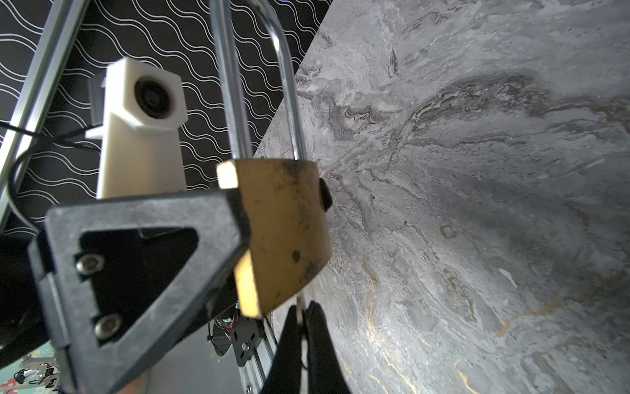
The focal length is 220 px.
What depth would a depth sensor at the camera report for the surface at (120, 27), in mm? A rough figure will do. approx. 416 millimeters
What's the z-distance of the key at (299, 307) from the camera, in mm? A rough figure will do. approx. 93 millimeters
The surface at (122, 26) is how far from the camera, in mm? A rough figure will do. approx. 418 millimeters
How long would a straight line from the key at (299, 307) to the surface at (438, 26) be, in mm? A rough figure will do. approx. 361 millimeters
which one is more distant the surface at (209, 199) or the surface at (121, 76) the surface at (121, 76)
In the actual world, the surface at (120, 27) is how far from the surface at (193, 107), in mm? A rough figure will do. approx. 172 millimeters
